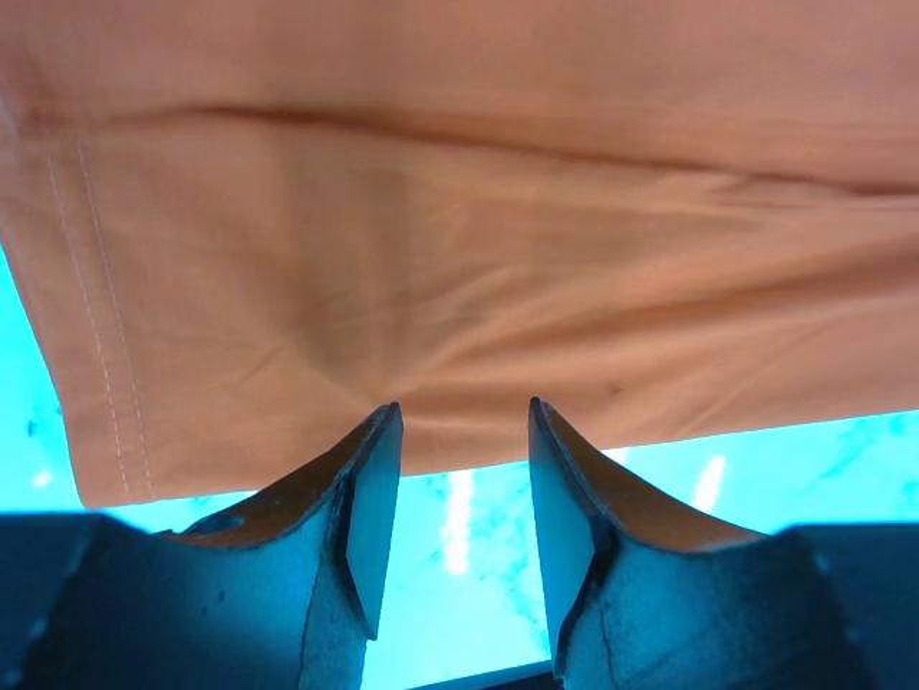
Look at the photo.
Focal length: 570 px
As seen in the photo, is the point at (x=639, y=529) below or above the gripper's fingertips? below
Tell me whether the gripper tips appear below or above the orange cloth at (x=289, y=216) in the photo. below
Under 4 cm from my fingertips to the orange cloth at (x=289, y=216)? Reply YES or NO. NO
